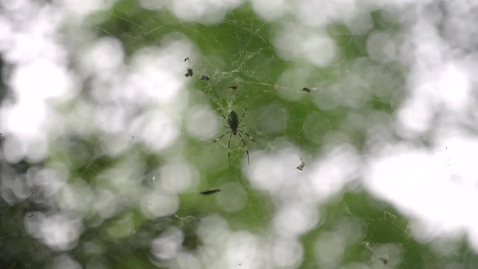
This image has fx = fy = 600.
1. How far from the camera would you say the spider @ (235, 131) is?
403 millimeters
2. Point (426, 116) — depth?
411 millimeters
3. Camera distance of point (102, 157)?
408 millimeters
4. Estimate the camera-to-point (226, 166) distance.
401 millimeters
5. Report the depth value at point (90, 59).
416 millimeters
